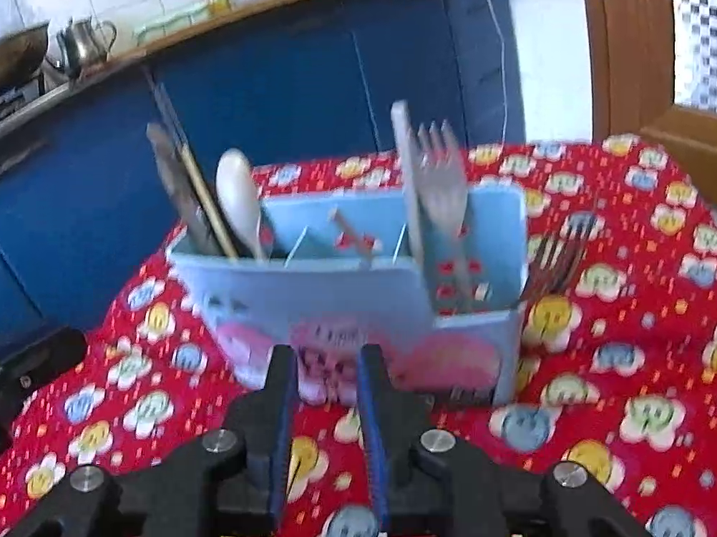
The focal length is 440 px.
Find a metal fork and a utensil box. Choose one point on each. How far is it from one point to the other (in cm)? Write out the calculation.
Metal fork: pixel (443, 184), depth ≈ 21.7 cm
Utensil box: pixel (320, 300), depth ≈ 20.8 cm
Gap across the image ≈ 8.5 cm
Depth gap = 21.7 − 20.8 = 0.9 cm
Distance = √(gap across the image² + depth gap²) = √(8.5² + 0.9²) = 8.5 cm
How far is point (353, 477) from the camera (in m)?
0.211
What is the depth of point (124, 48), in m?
1.050
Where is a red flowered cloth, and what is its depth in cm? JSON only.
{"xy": [650, 375], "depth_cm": 20.7}
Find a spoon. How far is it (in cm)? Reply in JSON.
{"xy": [236, 187], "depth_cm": 26.4}
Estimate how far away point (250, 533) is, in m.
0.066
